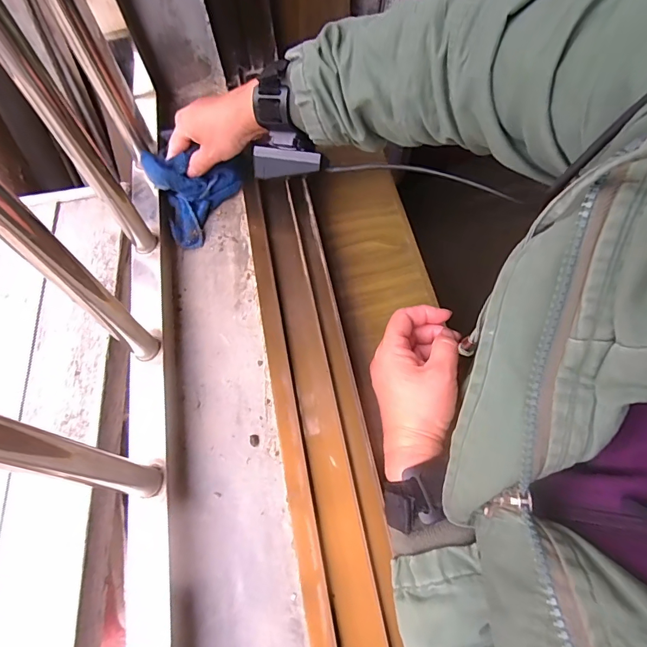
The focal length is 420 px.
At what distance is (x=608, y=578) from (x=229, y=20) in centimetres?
60.8

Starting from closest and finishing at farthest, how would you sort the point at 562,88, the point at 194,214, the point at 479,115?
the point at 562,88, the point at 479,115, the point at 194,214

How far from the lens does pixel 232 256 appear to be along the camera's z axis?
0.459 meters

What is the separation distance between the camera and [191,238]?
1.500 feet

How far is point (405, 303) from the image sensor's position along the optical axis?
412 millimetres

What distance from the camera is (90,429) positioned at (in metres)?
0.359

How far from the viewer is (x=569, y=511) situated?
0.635 ft

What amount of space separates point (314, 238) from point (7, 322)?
31.0cm

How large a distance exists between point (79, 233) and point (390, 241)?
0.331m

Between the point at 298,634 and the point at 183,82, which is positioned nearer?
the point at 298,634

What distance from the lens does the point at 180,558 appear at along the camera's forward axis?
1.079 ft

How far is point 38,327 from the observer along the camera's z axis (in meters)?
0.408

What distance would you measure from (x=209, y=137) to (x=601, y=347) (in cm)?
38.4

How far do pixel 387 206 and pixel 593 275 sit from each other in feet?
1.088

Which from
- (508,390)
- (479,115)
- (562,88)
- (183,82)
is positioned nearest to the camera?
(508,390)

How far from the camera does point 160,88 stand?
55.3cm

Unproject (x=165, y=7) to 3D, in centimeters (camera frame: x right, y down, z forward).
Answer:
(-18.2, -36.3, 48.8)

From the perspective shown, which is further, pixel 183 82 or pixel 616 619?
pixel 183 82

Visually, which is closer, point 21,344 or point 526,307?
point 526,307

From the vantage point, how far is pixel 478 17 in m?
0.264

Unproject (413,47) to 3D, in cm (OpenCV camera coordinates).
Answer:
(6.2, -19.1, 29.4)

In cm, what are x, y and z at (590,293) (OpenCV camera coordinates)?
(9.7, -1.1, 15.5)

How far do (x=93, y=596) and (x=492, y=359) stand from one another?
34.1cm
